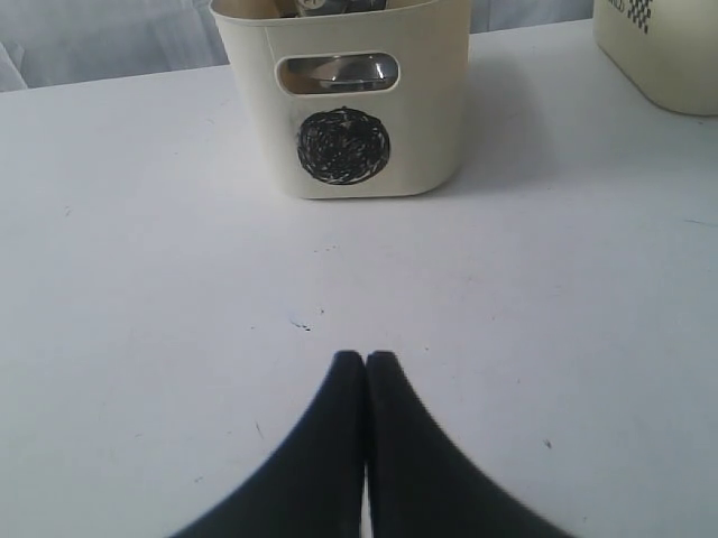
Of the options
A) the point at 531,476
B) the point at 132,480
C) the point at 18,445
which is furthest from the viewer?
the point at 18,445

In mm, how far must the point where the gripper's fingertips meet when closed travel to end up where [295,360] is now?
198

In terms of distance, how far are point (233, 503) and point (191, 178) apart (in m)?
0.45

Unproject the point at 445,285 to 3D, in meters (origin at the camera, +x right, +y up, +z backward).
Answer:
(0.056, -0.026, -0.346)

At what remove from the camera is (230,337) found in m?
0.33

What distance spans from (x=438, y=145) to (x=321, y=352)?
0.18 meters

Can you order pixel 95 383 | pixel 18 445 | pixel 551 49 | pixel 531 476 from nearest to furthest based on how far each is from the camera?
pixel 531 476
pixel 18 445
pixel 95 383
pixel 551 49

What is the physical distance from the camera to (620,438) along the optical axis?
10.00 inches

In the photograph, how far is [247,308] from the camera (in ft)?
1.15

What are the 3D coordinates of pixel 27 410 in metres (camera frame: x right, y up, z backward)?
(-0.180, -0.091, -0.305)

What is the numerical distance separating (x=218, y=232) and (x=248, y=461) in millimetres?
198

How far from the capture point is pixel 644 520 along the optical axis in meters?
0.23

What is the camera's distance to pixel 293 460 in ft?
0.25

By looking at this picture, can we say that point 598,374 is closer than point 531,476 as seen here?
No

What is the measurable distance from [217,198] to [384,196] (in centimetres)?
13.9

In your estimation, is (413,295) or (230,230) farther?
(230,230)

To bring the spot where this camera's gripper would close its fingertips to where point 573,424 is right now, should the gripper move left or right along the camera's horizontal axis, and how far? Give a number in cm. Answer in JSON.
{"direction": "right", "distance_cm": 10.0}

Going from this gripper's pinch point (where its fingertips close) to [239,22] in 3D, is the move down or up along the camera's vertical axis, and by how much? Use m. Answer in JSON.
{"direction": "up", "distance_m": 0.168}

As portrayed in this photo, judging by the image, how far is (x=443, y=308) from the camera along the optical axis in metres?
0.33

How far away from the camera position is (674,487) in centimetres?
23.5

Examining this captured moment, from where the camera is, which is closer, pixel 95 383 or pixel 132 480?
pixel 132 480

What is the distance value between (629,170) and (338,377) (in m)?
0.39

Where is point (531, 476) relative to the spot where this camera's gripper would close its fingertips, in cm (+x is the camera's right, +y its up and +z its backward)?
(7.5, -7.0, -12.5)

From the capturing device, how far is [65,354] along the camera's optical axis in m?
0.34

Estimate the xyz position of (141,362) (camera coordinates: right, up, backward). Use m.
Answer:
(-0.125, -0.069, -0.324)

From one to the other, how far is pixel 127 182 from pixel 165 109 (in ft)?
0.47

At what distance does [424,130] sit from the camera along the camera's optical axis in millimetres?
383
